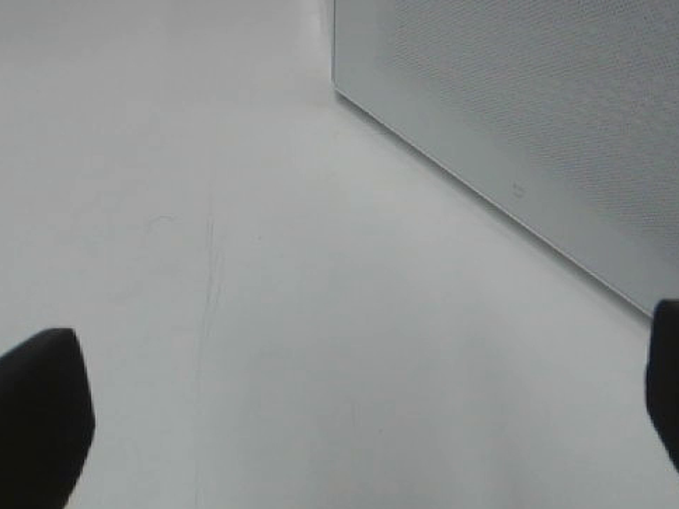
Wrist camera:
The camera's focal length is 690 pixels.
Compute the depth of the point at (104, 236) in camera coordinates. A rough figure will do. Answer: 455 mm
i need the depth for the point at (343, 498)
A rough figure will do. Answer: 360 mm
The point at (87, 146) and the point at (61, 150): distance? A rough figure will do. Answer: 18 mm
Any idea how far the point at (104, 251) is from the point at (343, 498)? A rough figure will do. Answer: 213 mm
what depth is the point at (630, 271) at
A rough figure will do. Answer: 405 mm
Determine the distance from the point at (104, 236) to the point at (354, 244). A rough figure will do. Answer: 160 mm
depth of the point at (87, 146)
A rough figure will do. Answer: 503 mm
